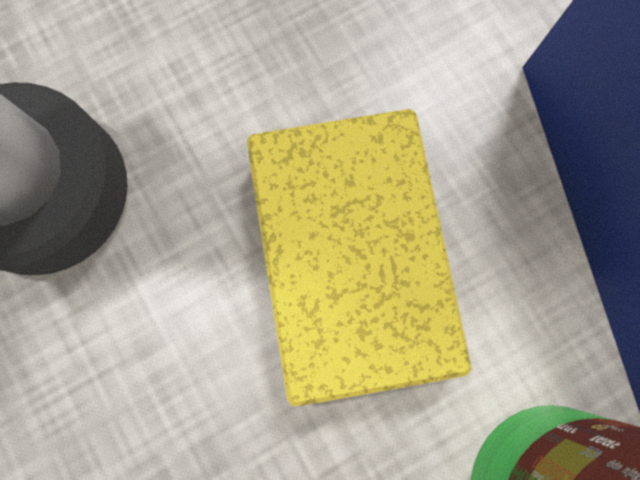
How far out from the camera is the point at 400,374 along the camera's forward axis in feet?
0.695

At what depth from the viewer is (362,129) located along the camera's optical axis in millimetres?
229

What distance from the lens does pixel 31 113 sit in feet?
0.748

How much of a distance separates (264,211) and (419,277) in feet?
0.225

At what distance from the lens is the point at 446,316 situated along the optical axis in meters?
0.216

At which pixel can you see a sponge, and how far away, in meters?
(355,258), 0.220 meters

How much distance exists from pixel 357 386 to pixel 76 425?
0.128m

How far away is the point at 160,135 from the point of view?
26.3 centimetres

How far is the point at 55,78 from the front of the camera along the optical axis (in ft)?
0.880

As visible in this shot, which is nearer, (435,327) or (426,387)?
(435,327)

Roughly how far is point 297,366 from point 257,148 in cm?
9.1

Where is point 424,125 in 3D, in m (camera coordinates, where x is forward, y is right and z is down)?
(0.265, 0.051, -0.056)

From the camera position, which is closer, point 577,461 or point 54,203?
point 577,461

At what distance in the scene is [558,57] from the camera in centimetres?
23.6

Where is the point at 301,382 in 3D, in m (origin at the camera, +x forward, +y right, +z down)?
(0.211, -0.007, 0.055)

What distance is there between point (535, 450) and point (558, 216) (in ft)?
0.370

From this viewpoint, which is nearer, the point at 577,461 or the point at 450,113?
the point at 577,461

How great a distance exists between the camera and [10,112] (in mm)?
191
